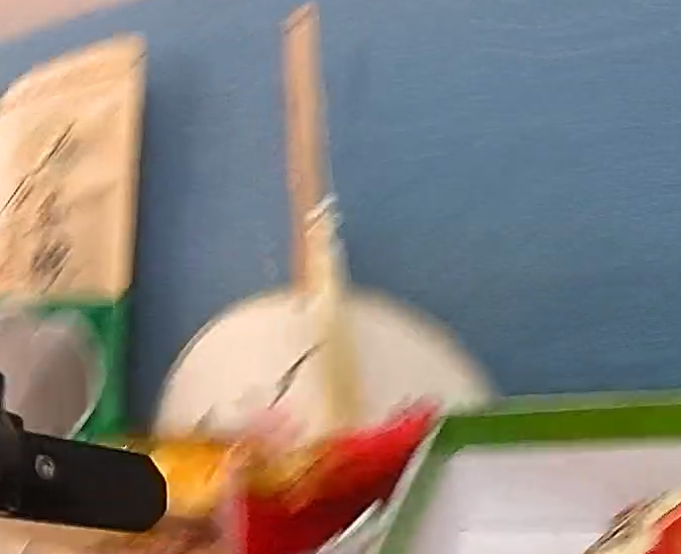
Q1. From the camera's viewpoint, is the surface at (427, 524) closer in than the surface at (183, 212)? Yes or no?
A1. yes

Q2. From the camera's viewpoint, is the surface at (172, 220) closer in than the surface at (634, 83)? Yes or no?
A2. no

Q3. depth of the surface at (380, 252)
Use mm.
A3. 381 millimeters

Q4. is the surface at (451, 409) further away than 600 millimeters from cam
Yes or no?
A4. no

Q5. Give me the range from the camera to the surface at (486, 116). Use mm.
A5. 373 millimeters

Q6. How distant is the surface at (486, 116) from the surface at (427, 524) (mm)?
A6. 202 millimeters

Q7. What is the true 3D distance from the surface at (634, 83) to the surface at (183, 212) (mm)?
A7. 250 millimeters

